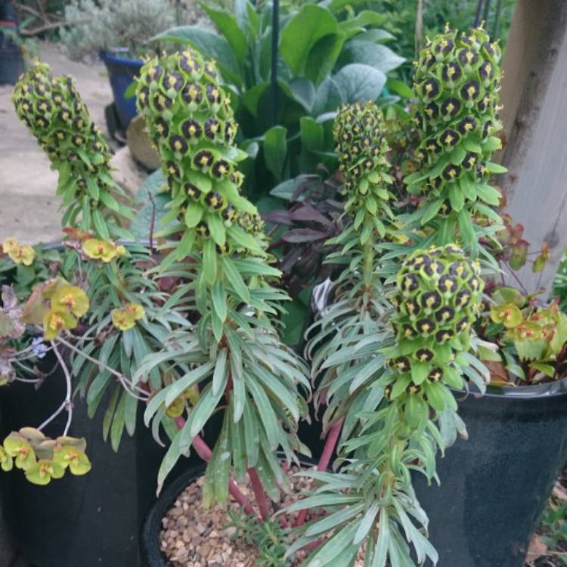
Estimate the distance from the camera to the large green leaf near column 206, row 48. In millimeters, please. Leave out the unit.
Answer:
1631
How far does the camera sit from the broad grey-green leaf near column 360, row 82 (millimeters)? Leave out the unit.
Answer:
1538
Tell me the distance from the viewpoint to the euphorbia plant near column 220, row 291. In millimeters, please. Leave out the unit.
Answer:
904
